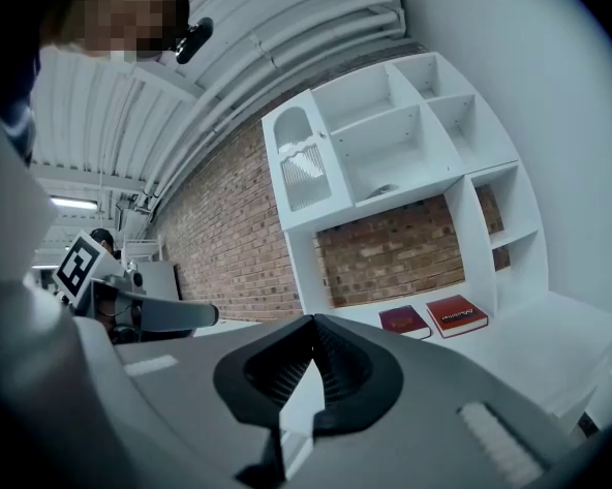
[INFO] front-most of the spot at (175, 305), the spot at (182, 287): The spot at (175, 305).
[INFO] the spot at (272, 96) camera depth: 1041mm.
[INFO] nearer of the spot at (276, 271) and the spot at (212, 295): The spot at (276, 271).
